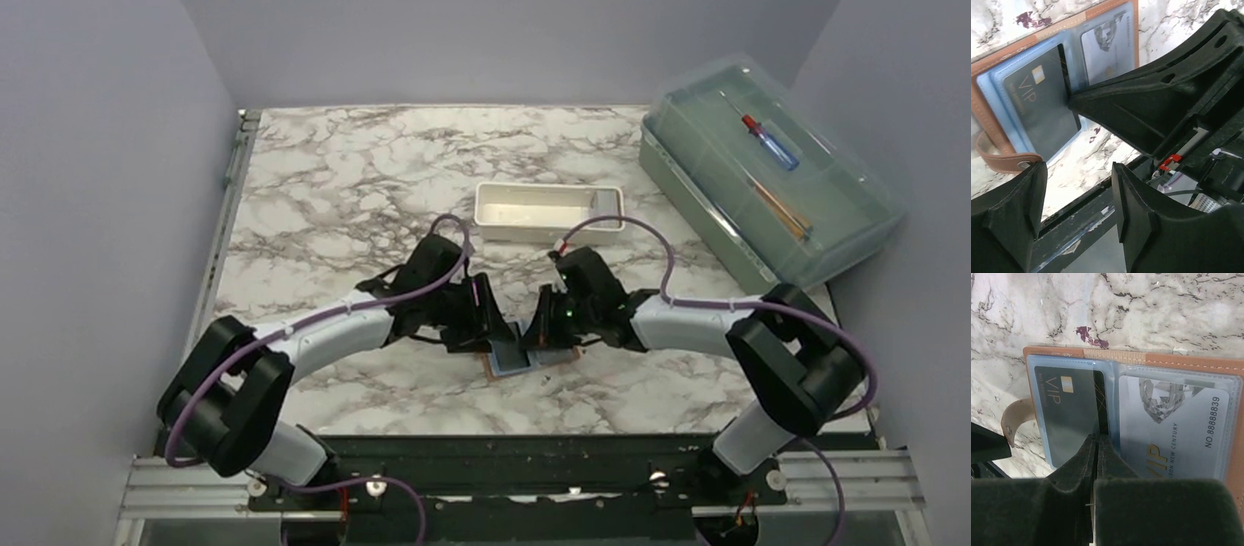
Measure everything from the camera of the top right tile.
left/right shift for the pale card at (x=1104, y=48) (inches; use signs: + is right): 0.8
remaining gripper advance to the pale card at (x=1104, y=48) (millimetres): 99
